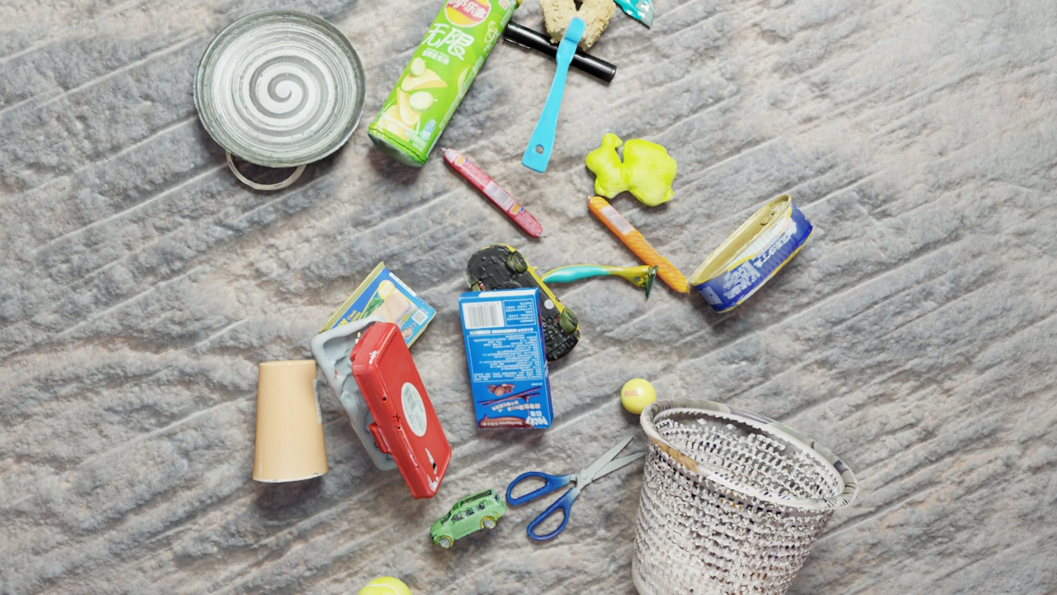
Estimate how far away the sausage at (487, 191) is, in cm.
84.9
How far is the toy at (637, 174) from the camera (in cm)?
85.7
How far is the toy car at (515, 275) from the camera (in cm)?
84.3
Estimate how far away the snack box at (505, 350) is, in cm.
83.0
